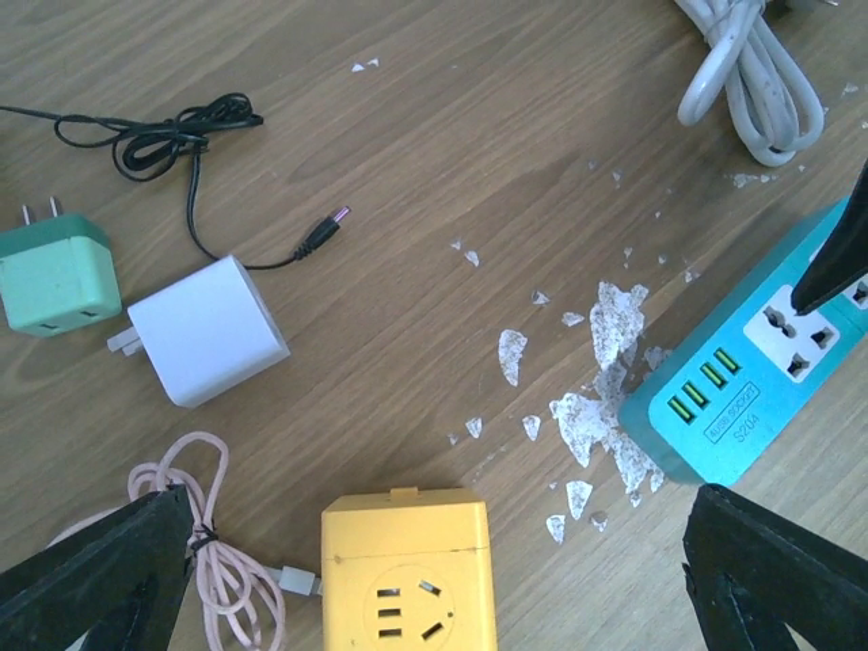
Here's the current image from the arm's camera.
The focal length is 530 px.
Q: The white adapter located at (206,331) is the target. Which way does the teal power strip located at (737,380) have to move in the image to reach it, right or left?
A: Left
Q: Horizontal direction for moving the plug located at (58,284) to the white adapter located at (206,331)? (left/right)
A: Right
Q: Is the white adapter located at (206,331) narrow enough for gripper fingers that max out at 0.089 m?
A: Yes
